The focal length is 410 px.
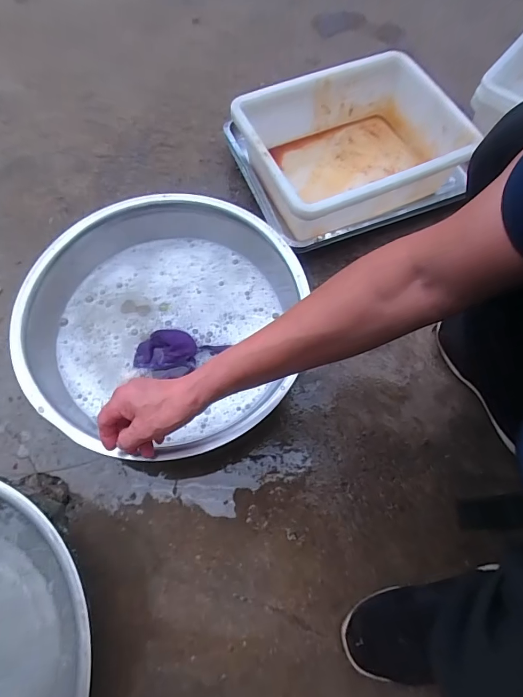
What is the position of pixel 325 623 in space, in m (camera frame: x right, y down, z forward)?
(0.082, 0.351, 0.519)

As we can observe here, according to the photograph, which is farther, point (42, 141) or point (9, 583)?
point (42, 141)

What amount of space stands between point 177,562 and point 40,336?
395 millimetres

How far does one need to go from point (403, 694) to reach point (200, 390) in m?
0.45

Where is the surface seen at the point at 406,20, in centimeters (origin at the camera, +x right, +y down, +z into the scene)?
(35.2, -79.9, 98.7)

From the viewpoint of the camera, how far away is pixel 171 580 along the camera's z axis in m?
0.54

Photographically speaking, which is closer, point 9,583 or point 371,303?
point 371,303

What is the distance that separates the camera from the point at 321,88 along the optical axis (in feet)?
2.44

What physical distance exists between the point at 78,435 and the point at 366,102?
79.5 centimetres

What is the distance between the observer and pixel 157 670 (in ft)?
1.64

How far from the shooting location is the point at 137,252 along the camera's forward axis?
0.68 m

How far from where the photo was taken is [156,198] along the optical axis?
64.0cm

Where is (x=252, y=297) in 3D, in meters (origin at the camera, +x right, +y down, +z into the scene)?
(-0.015, -0.083, 0.658)

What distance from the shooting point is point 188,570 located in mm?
544

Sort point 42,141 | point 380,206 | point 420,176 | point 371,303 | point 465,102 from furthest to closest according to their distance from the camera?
point 465,102 > point 42,141 > point 380,206 > point 420,176 > point 371,303

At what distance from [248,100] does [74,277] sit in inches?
16.69

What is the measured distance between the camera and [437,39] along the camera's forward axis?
3.314 feet

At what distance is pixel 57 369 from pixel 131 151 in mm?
486

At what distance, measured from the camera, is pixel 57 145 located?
0.82 metres

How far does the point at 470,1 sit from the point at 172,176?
88.9 cm

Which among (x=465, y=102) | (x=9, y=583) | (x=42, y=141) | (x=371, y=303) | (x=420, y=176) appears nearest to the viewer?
(x=371, y=303)

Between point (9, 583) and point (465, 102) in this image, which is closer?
point (9, 583)

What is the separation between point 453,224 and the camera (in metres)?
0.32
